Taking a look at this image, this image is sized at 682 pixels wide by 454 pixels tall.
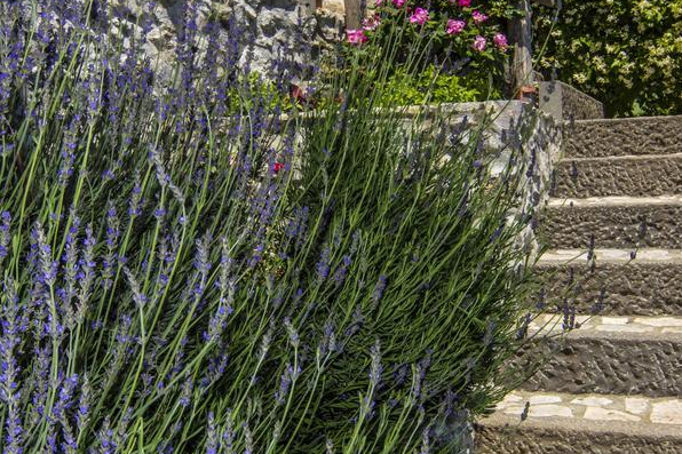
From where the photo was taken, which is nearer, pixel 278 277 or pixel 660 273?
pixel 278 277

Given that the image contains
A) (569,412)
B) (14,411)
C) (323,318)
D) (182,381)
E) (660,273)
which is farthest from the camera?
(660,273)

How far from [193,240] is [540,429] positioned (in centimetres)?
137

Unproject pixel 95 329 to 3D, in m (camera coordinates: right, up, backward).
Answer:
(-0.45, -0.19, -1.55)

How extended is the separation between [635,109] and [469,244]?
412cm

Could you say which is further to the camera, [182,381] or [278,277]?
[278,277]

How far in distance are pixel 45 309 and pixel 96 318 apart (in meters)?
0.14

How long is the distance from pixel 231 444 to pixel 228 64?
139 cm

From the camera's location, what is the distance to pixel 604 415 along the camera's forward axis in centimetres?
272

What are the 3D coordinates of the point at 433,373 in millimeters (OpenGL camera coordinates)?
(238, -378, -2172)

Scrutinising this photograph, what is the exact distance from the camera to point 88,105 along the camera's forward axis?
191 cm

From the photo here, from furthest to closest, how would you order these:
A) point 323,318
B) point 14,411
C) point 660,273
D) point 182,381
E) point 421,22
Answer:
point 421,22 > point 660,273 > point 323,318 > point 182,381 > point 14,411

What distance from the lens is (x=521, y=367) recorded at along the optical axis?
277 centimetres

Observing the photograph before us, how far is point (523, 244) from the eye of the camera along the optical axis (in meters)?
3.37

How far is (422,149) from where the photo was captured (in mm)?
2681

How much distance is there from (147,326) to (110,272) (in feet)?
0.40

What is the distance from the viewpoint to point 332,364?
205 centimetres

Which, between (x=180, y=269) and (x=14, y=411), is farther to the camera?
(x=180, y=269)

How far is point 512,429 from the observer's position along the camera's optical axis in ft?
8.58

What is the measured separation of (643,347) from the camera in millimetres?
2887

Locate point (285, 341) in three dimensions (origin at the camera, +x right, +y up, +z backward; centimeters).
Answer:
(-12, -25, -188)

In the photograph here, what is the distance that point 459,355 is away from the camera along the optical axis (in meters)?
2.33

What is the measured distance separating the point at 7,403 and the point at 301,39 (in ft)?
6.73
